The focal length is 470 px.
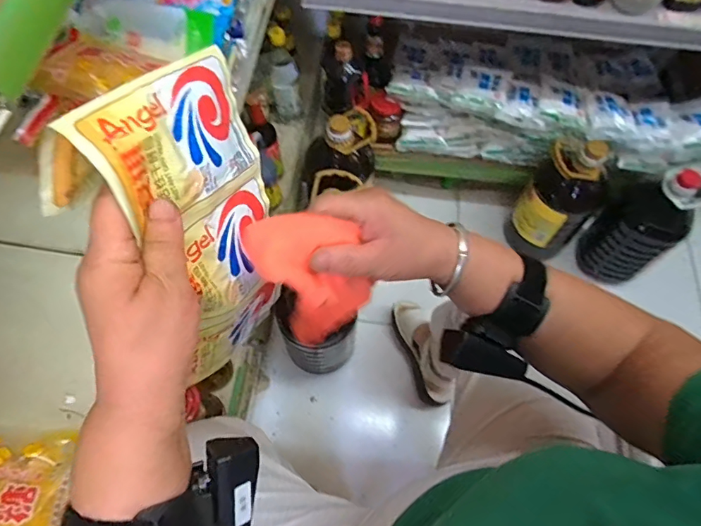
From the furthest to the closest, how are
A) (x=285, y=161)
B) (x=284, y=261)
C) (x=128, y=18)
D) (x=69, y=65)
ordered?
1. (x=285, y=161)
2. (x=128, y=18)
3. (x=69, y=65)
4. (x=284, y=261)

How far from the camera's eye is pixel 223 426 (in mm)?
608

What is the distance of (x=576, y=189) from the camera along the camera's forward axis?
95.3cm

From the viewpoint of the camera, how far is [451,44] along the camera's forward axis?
49.02 inches

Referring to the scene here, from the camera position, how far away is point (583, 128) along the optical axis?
3.232ft

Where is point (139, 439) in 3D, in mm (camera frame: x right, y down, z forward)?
(-105, 88, 235)

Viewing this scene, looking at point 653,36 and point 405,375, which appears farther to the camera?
point 405,375

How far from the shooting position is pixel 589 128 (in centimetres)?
98.7

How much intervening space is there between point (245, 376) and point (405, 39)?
3.077 feet

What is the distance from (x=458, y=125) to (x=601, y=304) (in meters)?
0.769

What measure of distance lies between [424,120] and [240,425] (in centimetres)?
76.1

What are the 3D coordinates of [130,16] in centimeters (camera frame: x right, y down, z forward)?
(-30.6, -34.2, 65.2)

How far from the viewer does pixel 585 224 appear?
1.020m

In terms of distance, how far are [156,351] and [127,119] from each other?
118mm

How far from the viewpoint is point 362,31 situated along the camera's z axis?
1019mm

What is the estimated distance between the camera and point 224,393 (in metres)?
0.862

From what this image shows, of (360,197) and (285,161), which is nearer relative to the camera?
(360,197)

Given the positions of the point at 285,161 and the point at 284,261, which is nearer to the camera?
the point at 284,261

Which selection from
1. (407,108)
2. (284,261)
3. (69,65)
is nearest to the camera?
(284,261)

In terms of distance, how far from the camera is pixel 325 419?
99.0cm

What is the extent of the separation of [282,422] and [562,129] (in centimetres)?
84.2

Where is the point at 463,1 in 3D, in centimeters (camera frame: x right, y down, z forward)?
(20.9, -48.3, 86.8)

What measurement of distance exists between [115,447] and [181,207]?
132mm
